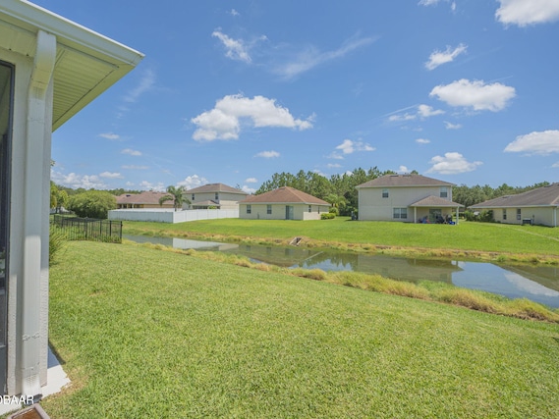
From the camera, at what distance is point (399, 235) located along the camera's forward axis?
21.6 metres

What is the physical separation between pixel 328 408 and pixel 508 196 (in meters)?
43.0

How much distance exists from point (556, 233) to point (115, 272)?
2825 cm

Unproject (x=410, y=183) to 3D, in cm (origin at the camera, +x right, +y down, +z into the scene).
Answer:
(1371, -278, 3014)

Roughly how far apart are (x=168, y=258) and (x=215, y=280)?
10.7 feet

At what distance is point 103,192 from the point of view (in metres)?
37.8

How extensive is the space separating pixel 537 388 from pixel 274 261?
12050 mm

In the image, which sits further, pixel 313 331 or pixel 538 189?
pixel 538 189

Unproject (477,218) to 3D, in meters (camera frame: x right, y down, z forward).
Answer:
(24.88, 1.13, 36.29)

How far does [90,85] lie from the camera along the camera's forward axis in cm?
300

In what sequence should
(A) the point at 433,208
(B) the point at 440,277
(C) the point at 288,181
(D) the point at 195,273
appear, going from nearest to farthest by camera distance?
(D) the point at 195,273 → (B) the point at 440,277 → (A) the point at 433,208 → (C) the point at 288,181

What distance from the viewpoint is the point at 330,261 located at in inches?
595

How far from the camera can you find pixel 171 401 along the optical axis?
2393 millimetres

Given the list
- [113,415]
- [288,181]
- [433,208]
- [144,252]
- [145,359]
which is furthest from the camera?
[288,181]

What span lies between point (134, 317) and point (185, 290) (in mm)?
1364

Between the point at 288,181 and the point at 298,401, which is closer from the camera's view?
the point at 298,401

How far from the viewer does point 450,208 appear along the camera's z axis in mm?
28784

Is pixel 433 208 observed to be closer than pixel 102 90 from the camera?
No

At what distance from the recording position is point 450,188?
96.8 feet

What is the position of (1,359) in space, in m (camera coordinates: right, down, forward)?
(-2.85, 1.54, 2.77)

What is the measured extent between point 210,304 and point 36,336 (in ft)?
8.25

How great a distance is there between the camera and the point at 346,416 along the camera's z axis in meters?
2.35

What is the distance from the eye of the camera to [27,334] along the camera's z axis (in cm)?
234
